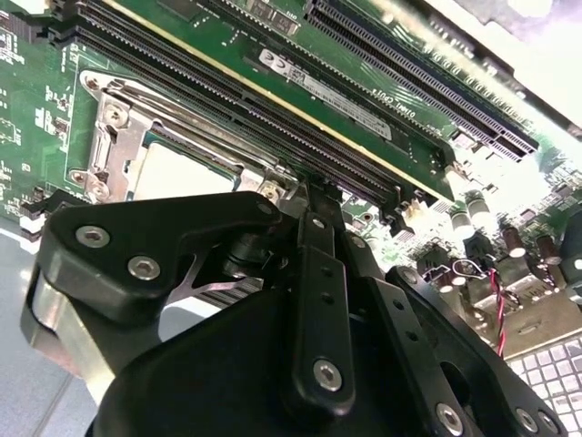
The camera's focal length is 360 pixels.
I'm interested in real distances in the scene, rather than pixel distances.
<question>Between pixel (396, 37) and pixel (507, 411), how far is it? Roughly is fine. Say it as you would aloud.</question>
<answer>ten centimetres</answer>
<question>Is pixel (396, 37) located more distant from the camera compared to pixel (507, 411)?</question>
<answer>yes</answer>
<question>Estimate the camera's range to pixel (213, 219). Roughly is fine. Say it as you would aloud.</question>
<answer>ten centimetres</answer>
<question>I'd like the distance from the camera to pixel (45, 336). Roughly is fine. Say it as you would aloud.</question>
<answer>eight centimetres</answer>
<question>Pixel (22, 194) and pixel (484, 149): which one is nearer to the camera?</question>
<answer>pixel (484, 149)</answer>
<question>Between pixel (200, 91) and pixel (22, 194), how far is it? Roughly is fine. Say it as you would aloud.</question>
<answer>thirteen centimetres</answer>
<question>How far is pixel (200, 91) from where the picture was taken? Roughly is fine. Say it as you would aloud.</question>
<answer>thirteen centimetres</answer>
<question>Say how far pixel (45, 336) is from pixel (213, 219). Roughly is fine. Say it as you would aloud.</question>
<answer>five centimetres</answer>
